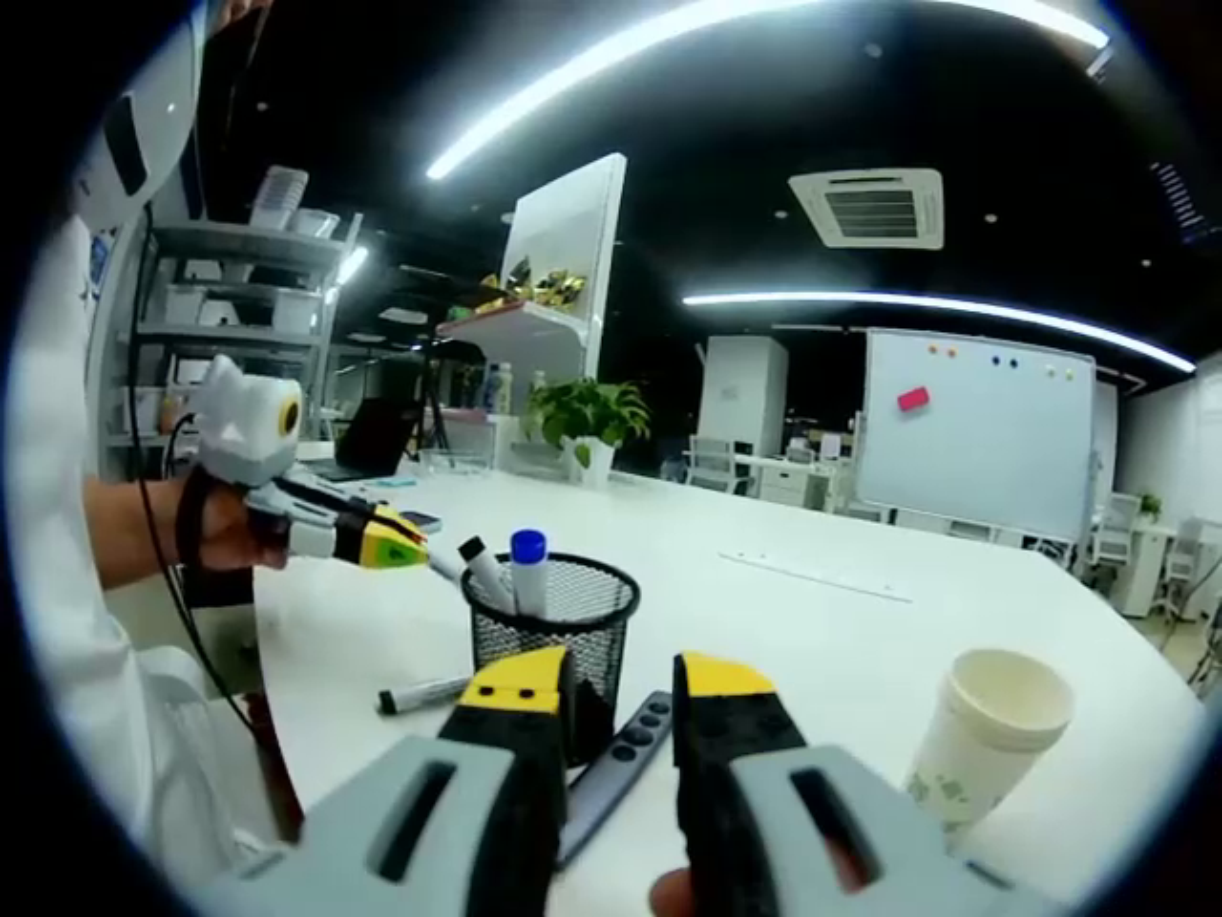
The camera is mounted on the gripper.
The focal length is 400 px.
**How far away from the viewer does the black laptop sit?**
36.6 inches

